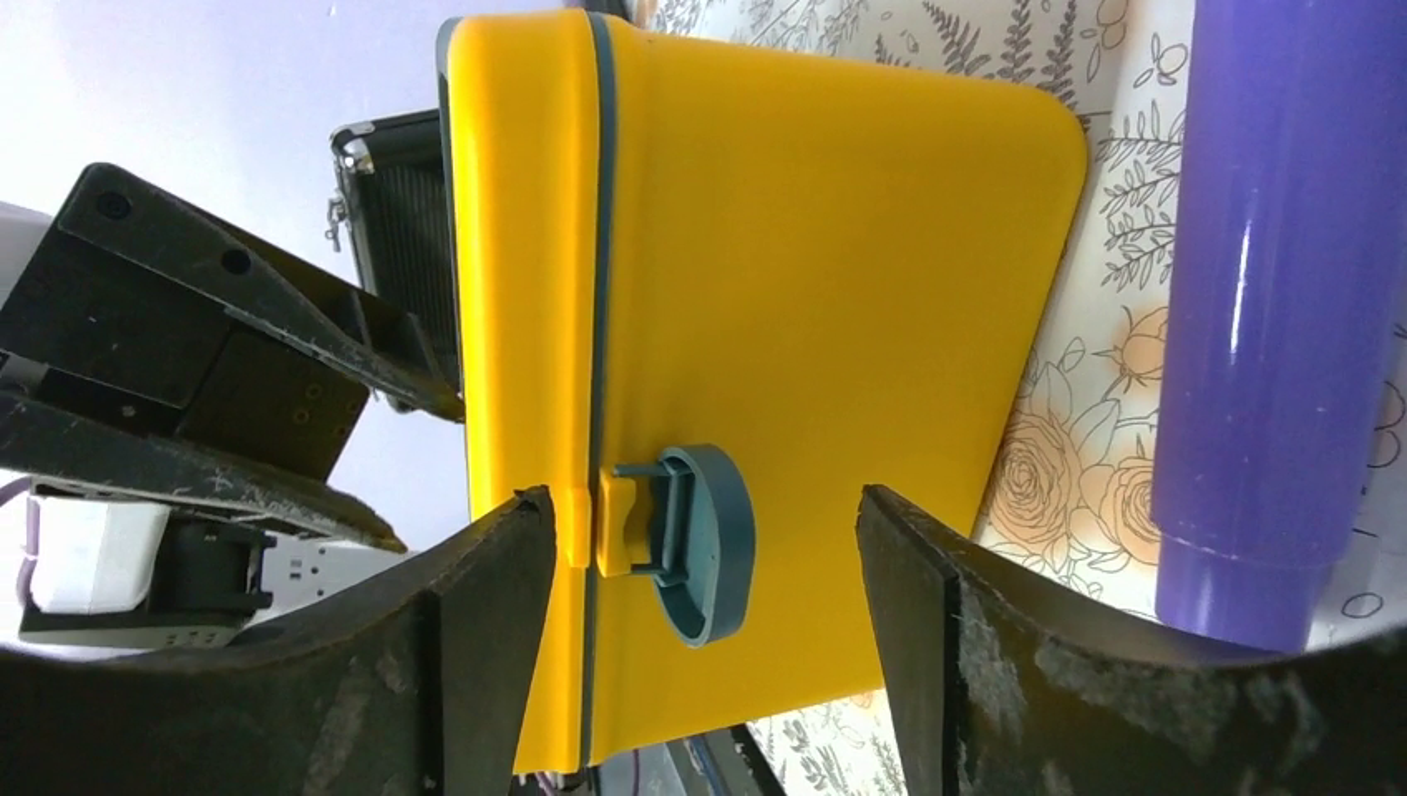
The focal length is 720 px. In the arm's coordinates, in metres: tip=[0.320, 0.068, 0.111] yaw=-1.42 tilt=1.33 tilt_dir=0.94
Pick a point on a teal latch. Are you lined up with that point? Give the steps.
Teal latch: at (701, 518)
Where the gripper would land if lowered straight down: (725, 492)
Error right in the picture ≈ -0.008 m
Error up in the picture ≈ -0.008 m
Picture right, in the arm's axes = (cos(yaw), sin(yaw)) = (cos(-1.42), sin(-1.42)) = (0.150, -0.989)
Picture up, in the arm's axes = (-sin(yaw), cos(yaw)) = (0.989, 0.150)
Move = error right × picture right + error up × picture up = -0.008 × (0.150, -0.989) + (-0.008) × (0.989, 0.150) = (-0.009, 0.007) m
Target = tip + move = (0.320, 0.068) + (-0.009, 0.007) = (0.311, 0.075) m
Length of the move = √((-0.009)² + 0.007²) = 0.011 m
Lined up (within 0.02 m)? 0.011 < 0.02, so yes
